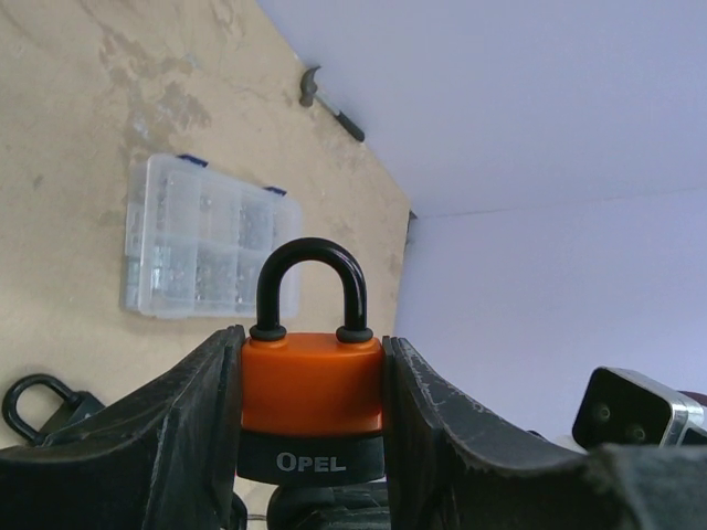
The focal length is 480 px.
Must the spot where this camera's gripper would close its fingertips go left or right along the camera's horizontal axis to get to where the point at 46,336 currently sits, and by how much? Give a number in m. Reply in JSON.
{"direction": "left", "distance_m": 0.215}

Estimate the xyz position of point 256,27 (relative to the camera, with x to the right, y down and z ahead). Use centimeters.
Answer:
(-11.6, -28.5, 56.4)

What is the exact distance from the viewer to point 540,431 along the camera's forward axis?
724 millimetres

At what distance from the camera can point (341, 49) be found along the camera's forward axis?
24.37 inches

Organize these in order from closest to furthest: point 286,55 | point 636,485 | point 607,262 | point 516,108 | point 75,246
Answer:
point 636,485 → point 75,246 → point 286,55 → point 516,108 → point 607,262

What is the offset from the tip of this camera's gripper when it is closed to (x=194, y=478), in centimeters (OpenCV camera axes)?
(-1.8, 1.5, -6.0)

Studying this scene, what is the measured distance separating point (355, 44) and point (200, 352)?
1.895 feet

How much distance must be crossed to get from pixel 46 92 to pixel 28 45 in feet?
0.11

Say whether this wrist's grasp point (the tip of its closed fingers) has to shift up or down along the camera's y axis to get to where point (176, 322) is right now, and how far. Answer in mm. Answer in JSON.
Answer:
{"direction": "down", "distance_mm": 29}

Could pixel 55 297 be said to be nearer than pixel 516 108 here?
Yes

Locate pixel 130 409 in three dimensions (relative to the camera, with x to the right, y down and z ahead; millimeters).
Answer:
(-41, 26, 84)

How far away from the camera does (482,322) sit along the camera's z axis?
0.84 metres

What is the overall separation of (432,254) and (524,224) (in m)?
0.18

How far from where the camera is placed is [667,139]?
67.3 centimetres

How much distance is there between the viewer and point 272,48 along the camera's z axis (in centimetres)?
58.8

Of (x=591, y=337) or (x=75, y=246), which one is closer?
(x=75, y=246)

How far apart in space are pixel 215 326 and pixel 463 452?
45.5 cm

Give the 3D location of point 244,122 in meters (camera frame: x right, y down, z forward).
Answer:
(-0.125, -0.163, 0.539)

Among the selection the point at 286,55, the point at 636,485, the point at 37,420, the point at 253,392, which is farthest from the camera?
the point at 286,55

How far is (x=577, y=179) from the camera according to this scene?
31.28 inches

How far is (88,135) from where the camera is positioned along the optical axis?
1.234 ft

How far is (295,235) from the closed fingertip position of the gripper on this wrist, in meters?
0.40

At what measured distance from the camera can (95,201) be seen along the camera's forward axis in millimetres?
378

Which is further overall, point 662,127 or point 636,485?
point 662,127

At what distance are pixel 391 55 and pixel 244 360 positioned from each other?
57.4 centimetres

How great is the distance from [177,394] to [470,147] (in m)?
0.74

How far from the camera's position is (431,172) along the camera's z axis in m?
0.85
